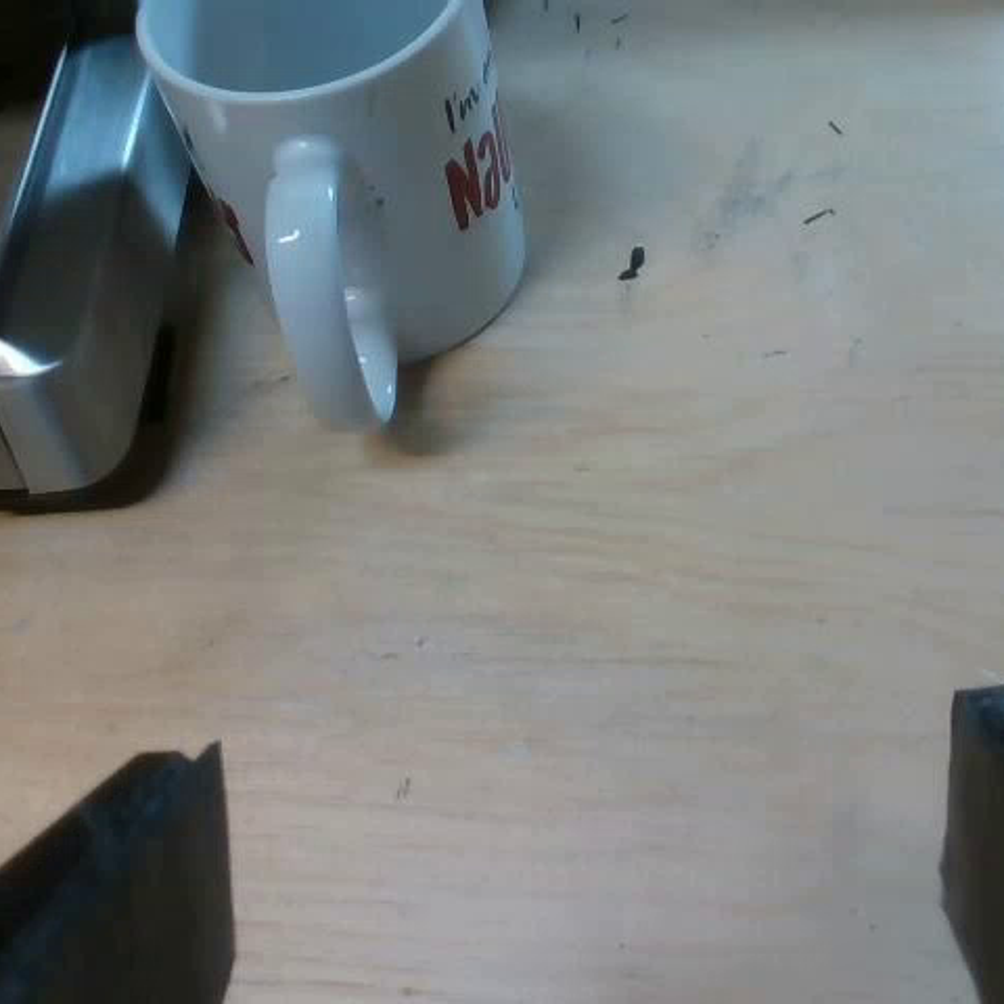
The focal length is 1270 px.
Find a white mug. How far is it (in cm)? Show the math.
Pixel: (396, 189)
Edge pixels: (228, 220), (513, 164)
Size in the image = √((513 − 228)² + (220 − 164)²) = 290 px
Actual size ≈ 7.5 cm
Depth = focal length × actual size / size in the image = 1270 × 7.5 / 290 = 32.8 cm
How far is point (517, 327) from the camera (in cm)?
36.2
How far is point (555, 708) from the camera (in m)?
0.30
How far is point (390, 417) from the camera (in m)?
0.32
